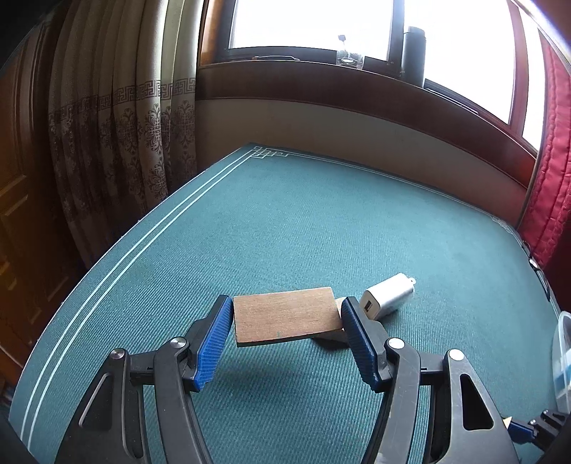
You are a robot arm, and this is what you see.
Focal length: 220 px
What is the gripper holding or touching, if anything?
It is holding a flat brown rectangular object between its two fingers.
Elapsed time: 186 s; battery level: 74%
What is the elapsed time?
The elapsed time is 186 s.
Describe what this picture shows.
A black two-fingered gripper holds a flat brown block above a blue-green surface with pale lines, with a small white item behind it and curtains and windows in the background.
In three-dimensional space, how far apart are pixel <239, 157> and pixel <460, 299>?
around 44.6 cm
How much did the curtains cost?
Can't tell from the photo.
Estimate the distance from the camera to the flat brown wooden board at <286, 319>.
around 11.2 cm
